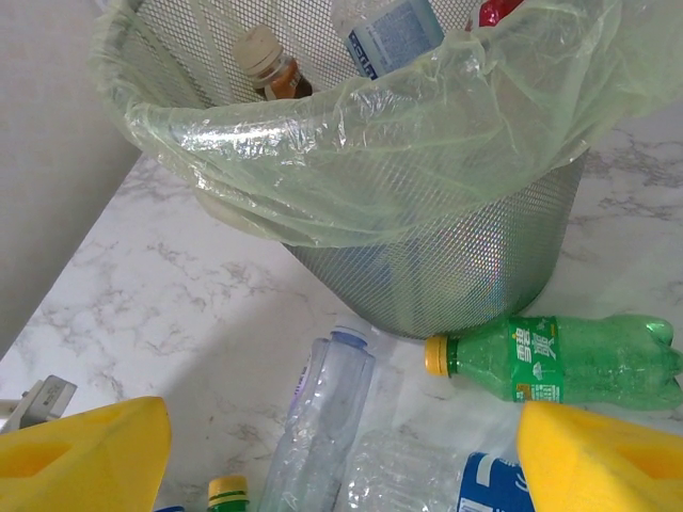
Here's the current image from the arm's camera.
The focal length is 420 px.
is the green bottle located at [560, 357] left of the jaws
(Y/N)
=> N
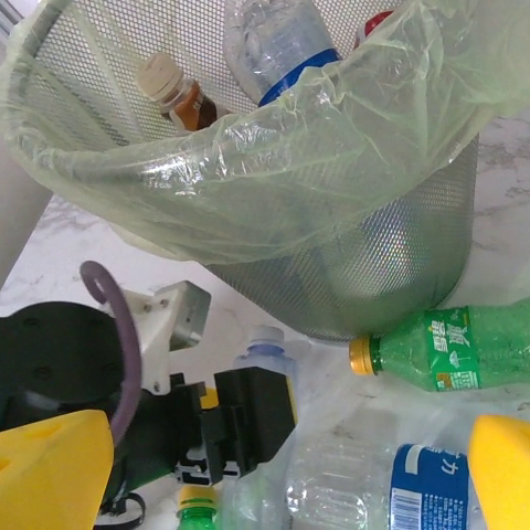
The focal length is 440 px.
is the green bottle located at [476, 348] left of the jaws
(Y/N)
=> N
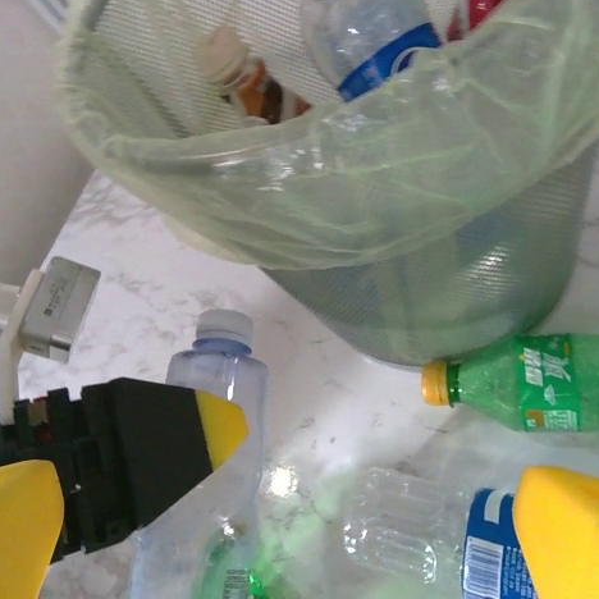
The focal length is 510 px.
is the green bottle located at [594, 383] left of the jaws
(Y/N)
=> N
